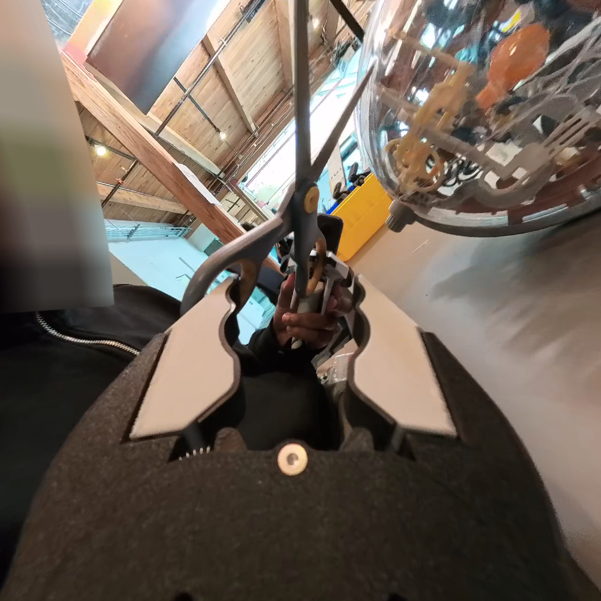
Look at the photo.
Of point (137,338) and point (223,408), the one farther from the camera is point (137,338).
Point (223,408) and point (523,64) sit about 188 millimeters from each other.
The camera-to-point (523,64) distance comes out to 114 millimeters.
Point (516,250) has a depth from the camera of 190 millimeters.
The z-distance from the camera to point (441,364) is 79 millimeters.
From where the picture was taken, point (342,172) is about 2466 millimeters away.
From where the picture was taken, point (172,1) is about 1867 millimeters away.
